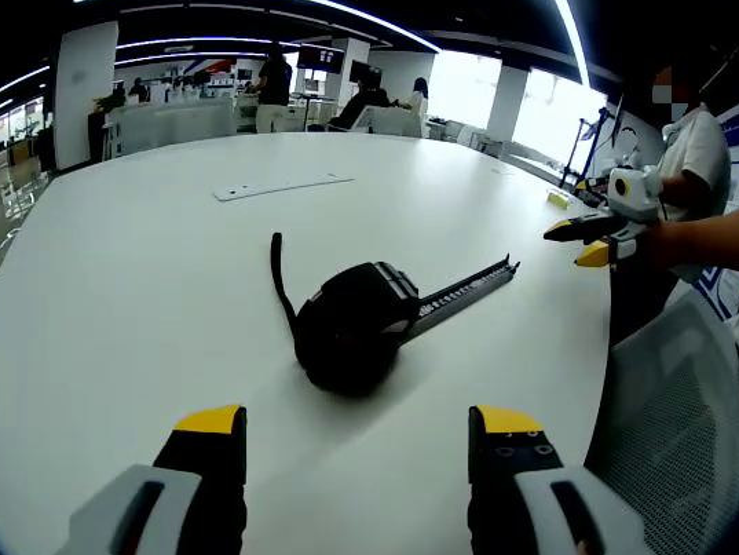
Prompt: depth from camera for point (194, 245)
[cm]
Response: 31.0 cm

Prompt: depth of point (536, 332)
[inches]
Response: 11.6 in

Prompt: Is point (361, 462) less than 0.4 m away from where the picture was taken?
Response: yes

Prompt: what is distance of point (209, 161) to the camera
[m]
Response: 0.598 m

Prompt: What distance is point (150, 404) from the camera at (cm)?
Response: 14.8 cm

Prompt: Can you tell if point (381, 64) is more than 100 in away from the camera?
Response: yes

